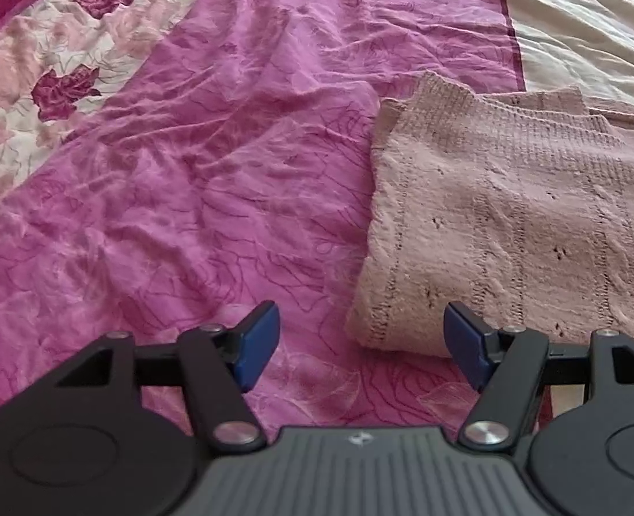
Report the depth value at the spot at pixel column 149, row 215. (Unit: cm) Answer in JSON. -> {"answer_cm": 28.4}
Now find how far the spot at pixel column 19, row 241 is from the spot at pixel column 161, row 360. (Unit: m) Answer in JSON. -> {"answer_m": 0.263}
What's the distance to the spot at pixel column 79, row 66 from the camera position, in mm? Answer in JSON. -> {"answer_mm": 409}
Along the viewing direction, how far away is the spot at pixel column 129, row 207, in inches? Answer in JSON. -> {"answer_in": 11.4}
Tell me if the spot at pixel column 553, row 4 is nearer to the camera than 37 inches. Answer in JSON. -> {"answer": true}
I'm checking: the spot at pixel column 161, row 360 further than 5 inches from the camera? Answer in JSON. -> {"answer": false}
